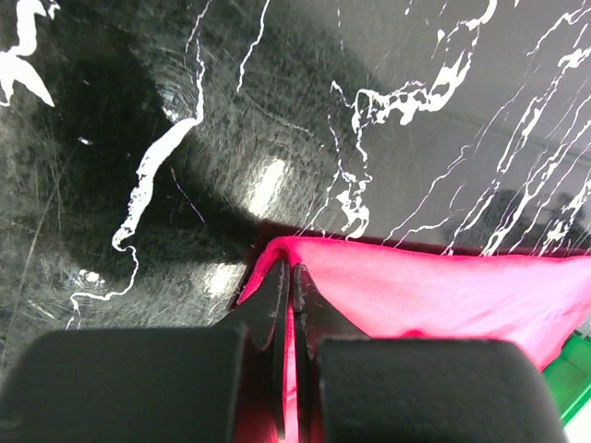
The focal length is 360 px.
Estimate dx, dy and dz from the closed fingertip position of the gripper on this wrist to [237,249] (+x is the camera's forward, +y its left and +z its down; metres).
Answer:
(-0.007, 0.021, -0.010)

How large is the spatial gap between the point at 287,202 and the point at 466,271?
16.9 centimetres

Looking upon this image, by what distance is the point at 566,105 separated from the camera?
8.81 inches

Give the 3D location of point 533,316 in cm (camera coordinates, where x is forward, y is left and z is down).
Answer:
(40.3, -26.8, 10.3)

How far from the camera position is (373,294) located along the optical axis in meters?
0.20

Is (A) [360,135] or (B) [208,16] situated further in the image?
(A) [360,135]

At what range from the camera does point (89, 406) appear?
0.03 m

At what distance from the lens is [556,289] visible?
391 mm

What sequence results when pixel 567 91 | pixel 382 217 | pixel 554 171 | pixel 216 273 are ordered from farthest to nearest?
pixel 554 171 → pixel 567 91 → pixel 382 217 → pixel 216 273

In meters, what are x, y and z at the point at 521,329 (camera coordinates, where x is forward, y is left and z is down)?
(0.405, -0.255, 0.119)

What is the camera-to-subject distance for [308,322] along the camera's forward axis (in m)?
0.08

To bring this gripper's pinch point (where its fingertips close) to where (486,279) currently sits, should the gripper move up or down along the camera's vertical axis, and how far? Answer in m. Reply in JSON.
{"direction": "down", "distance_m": 0.022}

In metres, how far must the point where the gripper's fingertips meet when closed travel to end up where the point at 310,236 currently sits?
0.02

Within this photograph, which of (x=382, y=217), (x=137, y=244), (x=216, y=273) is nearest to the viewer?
(x=137, y=244)

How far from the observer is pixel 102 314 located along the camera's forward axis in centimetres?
12.5

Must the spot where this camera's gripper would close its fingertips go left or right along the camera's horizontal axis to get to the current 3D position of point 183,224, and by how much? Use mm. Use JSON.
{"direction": "left", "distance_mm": 37}

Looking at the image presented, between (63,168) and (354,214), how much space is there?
116 millimetres

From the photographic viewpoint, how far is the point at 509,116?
0.20m

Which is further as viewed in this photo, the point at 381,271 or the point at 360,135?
the point at 381,271

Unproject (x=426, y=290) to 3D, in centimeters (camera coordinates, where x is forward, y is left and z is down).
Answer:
(23.3, -8.4, 4.2)

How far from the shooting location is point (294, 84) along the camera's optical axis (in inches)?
4.74

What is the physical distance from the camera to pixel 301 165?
0.14m

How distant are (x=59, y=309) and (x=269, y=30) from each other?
11.0 centimetres

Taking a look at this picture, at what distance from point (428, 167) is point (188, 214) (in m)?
0.12

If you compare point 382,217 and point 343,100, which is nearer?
point 343,100

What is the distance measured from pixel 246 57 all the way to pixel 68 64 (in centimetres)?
4.7

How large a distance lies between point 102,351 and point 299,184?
4.52 inches
